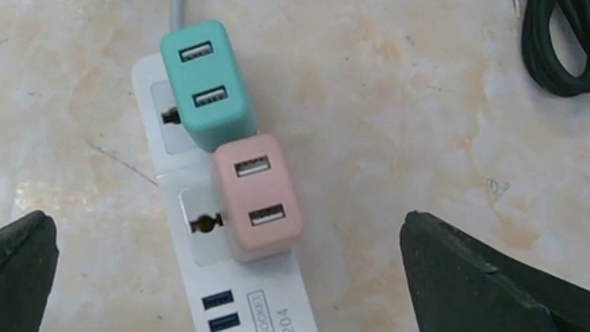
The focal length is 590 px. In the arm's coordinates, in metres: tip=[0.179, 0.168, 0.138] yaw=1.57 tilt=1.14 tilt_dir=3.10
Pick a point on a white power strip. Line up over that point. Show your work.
White power strip: at (248, 300)
Going straight down, the gripper lands at: (210, 260)
Gap right in the picture ≈ 0.016 m
Gap up in the picture ≈ -0.015 m
Picture right, in the arm's axes = (cos(yaw), sin(yaw)) = (cos(1.57), sin(1.57)) = (0.001, 1.000)
Picture up, in the arm's axes = (-sin(yaw), cos(yaw)) = (-1.000, 0.001)
Move = gap right · picture right + gap up · picture up = 0.016 · (0.001, 1.000) + (-0.015) · (-1.000, 0.001) = (0.015, 0.016) m
Target = tip + move = (0.179, 0.168) + (0.015, 0.016) = (0.194, 0.184) m
Distance to move = √(0.015² + 0.016²) = 0.022 m
Lined up before moving (within 0.02 m)? 0.022 ≥ 0.02, so no
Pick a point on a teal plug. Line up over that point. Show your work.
Teal plug: at (211, 100)
Going straight down, the gripper lands at: (210, 260)
Gap right in the picture ≈ -0.003 m
Gap up in the picture ≈ 0.055 m
Picture right, in the arm's axes = (cos(yaw), sin(yaw)) = (cos(1.57), sin(1.57)) = (0.001, 1.000)
Picture up, in the arm's axes = (-sin(yaw), cos(yaw)) = (-1.000, 0.001)
Move = gap right · picture right + gap up · picture up = -0.003 · (0.001, 1.000) + 0.055 · (-1.000, 0.001) = (-0.055, -0.003) m
Target = tip + move = (0.179, 0.168) + (-0.055, -0.003) = (0.124, 0.165) m
Distance to move = √((-0.055)² + (-0.003)²) = 0.055 m
Lined up before moving (within 0.02 m)? 0.055 ≥ 0.02, so no
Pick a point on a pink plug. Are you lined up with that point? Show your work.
Pink plug: at (252, 172)
Going straight down, the gripper lands at: (210, 260)
Gap right in the picture ≈ 0.012 m
Gap up in the picture ≈ 0.028 m
Picture right, in the arm's axes = (cos(yaw), sin(yaw)) = (cos(1.57), sin(1.57)) = (0.001, 1.000)
Picture up, in the arm's axes = (-sin(yaw), cos(yaw)) = (-1.000, 0.001)
Move = gap right · picture right + gap up · picture up = 0.012 · (0.001, 1.000) + 0.028 · (-1.000, 0.001) = (-0.028, 0.012) m
Target = tip + move = (0.179, 0.168) + (-0.028, 0.012) = (0.151, 0.180) m
Distance to move = √((-0.028)² + 0.012²) = 0.030 m
Lined up (within 0.02 m)? 0.030 ≥ 0.02, so no
